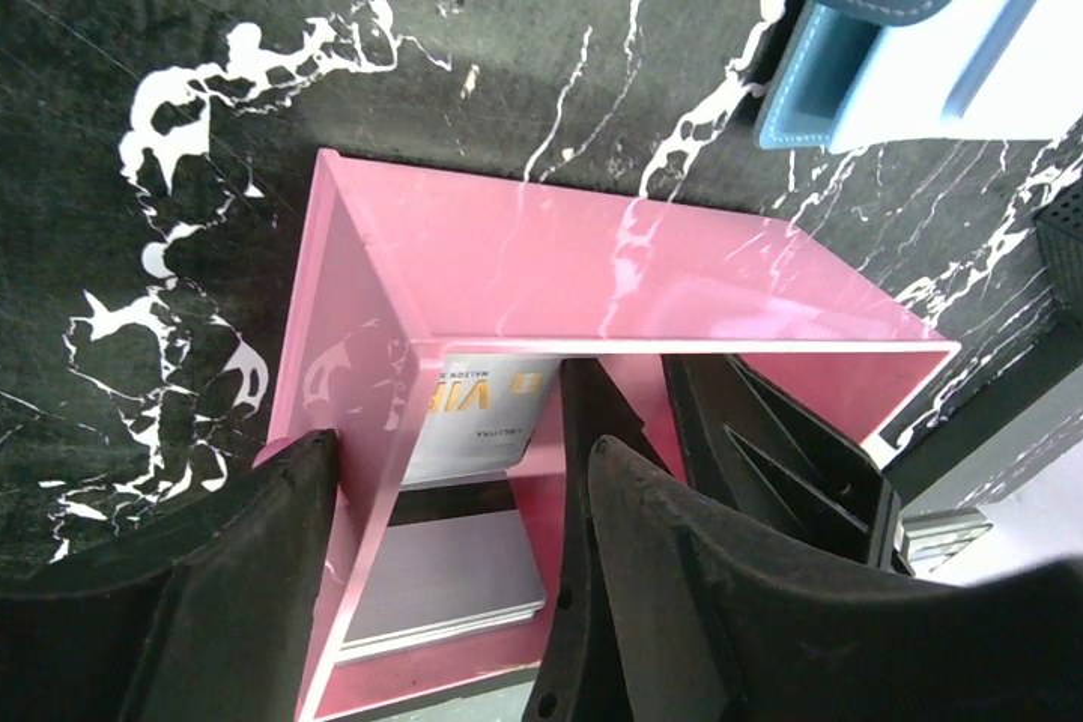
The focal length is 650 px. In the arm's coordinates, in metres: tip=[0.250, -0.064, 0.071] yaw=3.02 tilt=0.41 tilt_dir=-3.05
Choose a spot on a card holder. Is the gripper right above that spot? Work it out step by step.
Card holder: pixel (985, 74)
Going straight down, the gripper lands at: (385, 298)
Error right in the image ≈ 0.194 m
Error up in the image ≈ 0.040 m
Image right, in the arm's axes = (cos(yaw), sin(yaw)) = (cos(3.02), sin(3.02)) = (-0.993, 0.121)
Image up, in the arm's axes = (-sin(yaw), cos(yaw)) = (-0.121, -0.993)
Move = error right * image right + error up * image up = 0.194 * (-0.993, 0.121) + 0.040 * (-0.121, -0.993) = (-0.197, -0.016) m
Target = tip + move = (0.250, -0.064) + (-0.197, -0.016) = (0.053, -0.080) m
Length of the move = sqrt((-0.197)^2 + (-0.016)^2) = 0.198 m
Lined up (within 0.02 m)? 0.198 >= 0.02, so no
